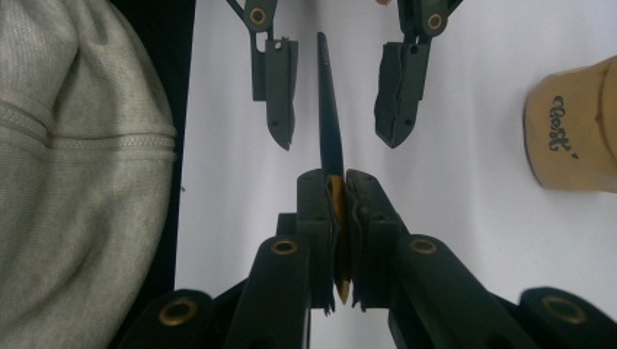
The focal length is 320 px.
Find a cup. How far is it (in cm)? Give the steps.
Position in the image: (575, 127)
Edge pixels: (569, 71), (569, 189)
Span in pixels = 189 - 71 = 118 px
Actual span: about 7.0 cm
Depth = focal length * actual span / span in pixels = 320 * 7.0 / 118 = 19.0 cm
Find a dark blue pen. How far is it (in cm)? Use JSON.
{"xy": [329, 124], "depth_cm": 13.3}
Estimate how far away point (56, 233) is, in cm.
20.3
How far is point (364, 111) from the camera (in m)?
0.21
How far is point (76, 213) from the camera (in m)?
0.21
